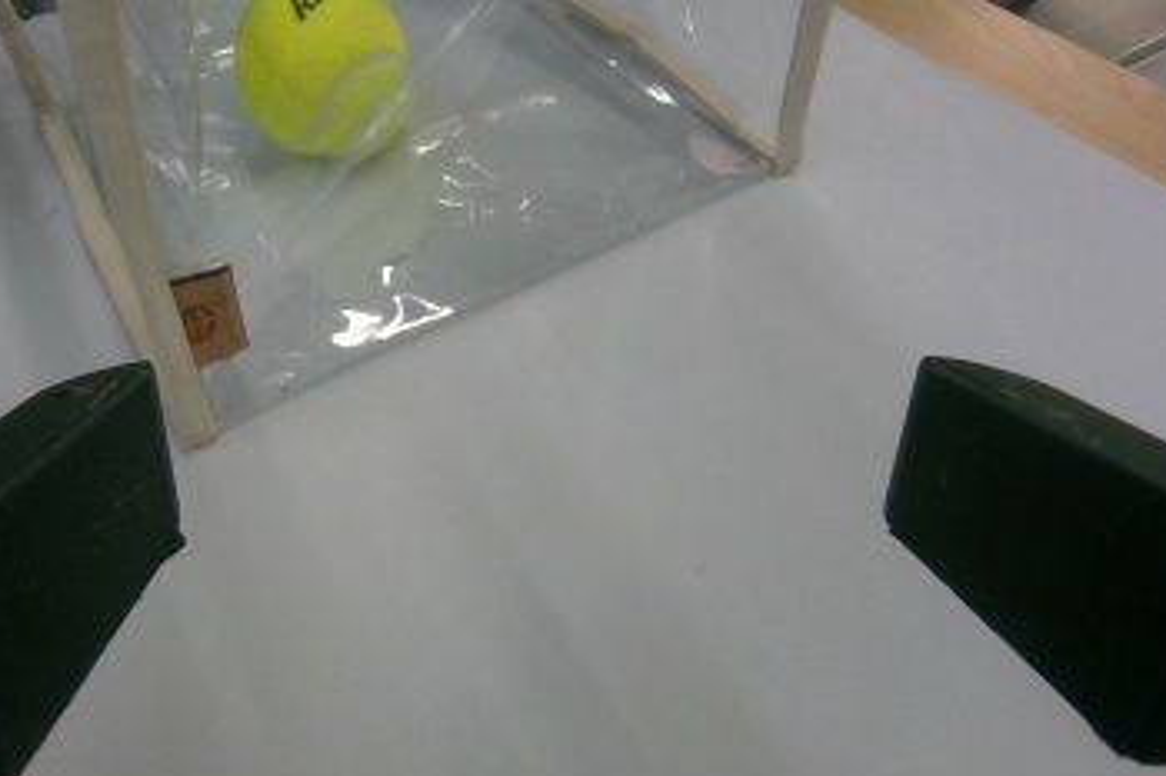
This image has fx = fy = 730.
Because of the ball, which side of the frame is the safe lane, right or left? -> Right
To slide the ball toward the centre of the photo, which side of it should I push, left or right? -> Left
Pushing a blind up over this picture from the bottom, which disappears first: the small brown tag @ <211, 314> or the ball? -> The small brown tag
